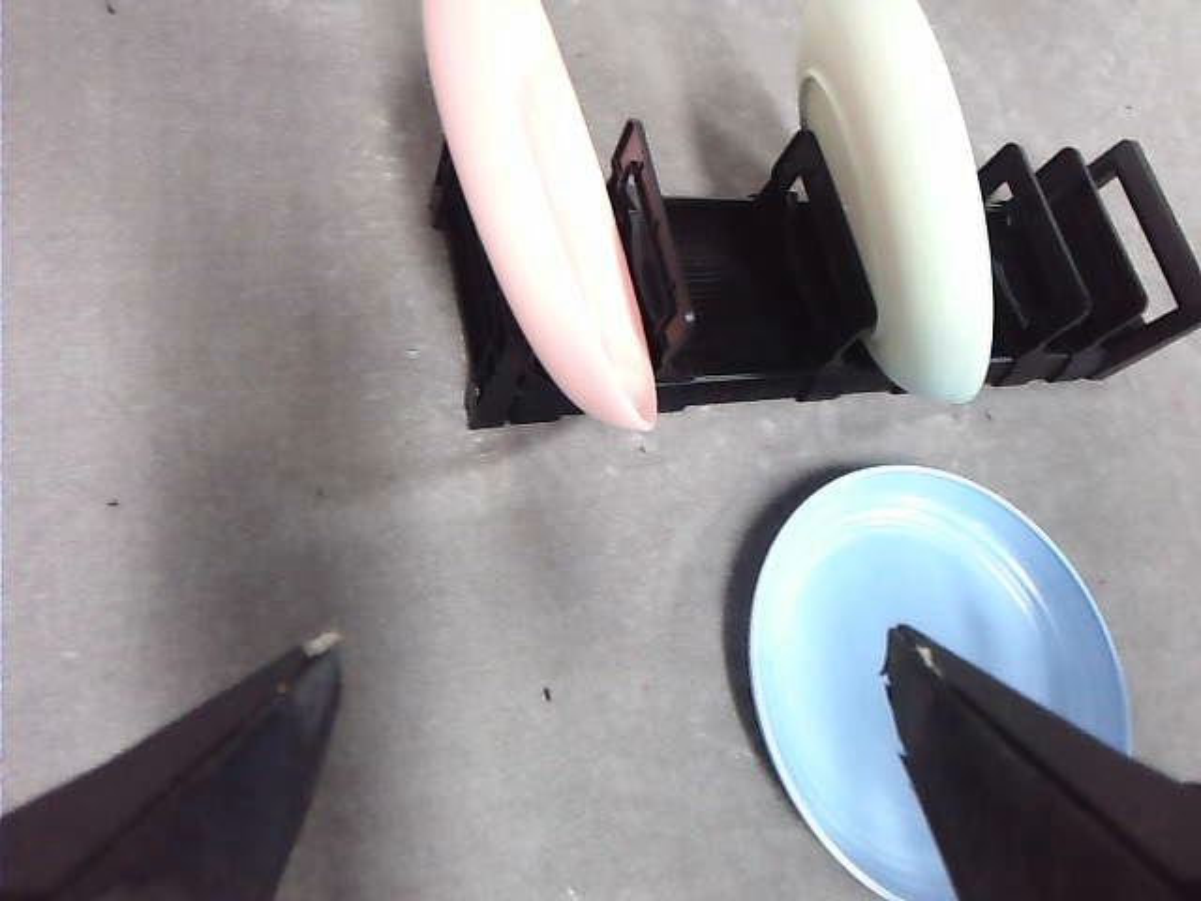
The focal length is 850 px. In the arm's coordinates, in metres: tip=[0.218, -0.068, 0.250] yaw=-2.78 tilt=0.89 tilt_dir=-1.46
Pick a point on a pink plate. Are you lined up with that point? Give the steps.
Pink plate: pixel (535, 209)
Where the gripper would land if it went straight down: (437, 812)
Gap right in the picture ≈ -0.004 m
Gap up in the picture ≈ 0.146 m
Picture right, in the arm's axes = (cos(yaw), sin(yaw)) = (cos(-2.78), sin(-2.78)) = (-0.935, -0.354)
Picture up, in the arm's axes = (-sin(yaw), cos(yaw)) = (0.354, -0.935)
Move = gap right × picture right + gap up × picture up = -0.004 × (-0.935, -0.354) + 0.146 × (0.354, -0.935) = (0.055, -0.135) m
Goal = tip + move = (0.218, -0.068) + (0.055, -0.135) = (0.273, -0.203) m
Distance to move = √(0.055² + (-0.135)²) = 0.146 m
Lined up (within 0.02 m)? 0.146 ≥ 0.02, so no
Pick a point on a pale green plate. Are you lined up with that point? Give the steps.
Pale green plate: pixel (901, 188)
Where the gripper would land if it went straight down: (437, 812)
Gap right in the picture ≈ 0.129 m
Gap up in the picture ≈ 0.196 m
Picture right, in the arm's axes = (cos(yaw), sin(yaw)) = (cos(-2.78), sin(-2.78)) = (-0.935, -0.354)
Picture up, in the arm's axes = (-sin(yaw), cos(yaw)) = (0.354, -0.935)
Move = gap right × picture right + gap up × picture up = 0.129 × (-0.935, -0.354) + 0.196 × (0.354, -0.935) = (-0.051, -0.229) m
Goal = tip + move = (0.218, -0.068) + (-0.051, -0.229) = (0.167, -0.297) m
Distance to move = √((-0.051)² + (-0.229)²) = 0.235 m
Lined up (within 0.02 m)? 0.235 ≥ 0.02, so no
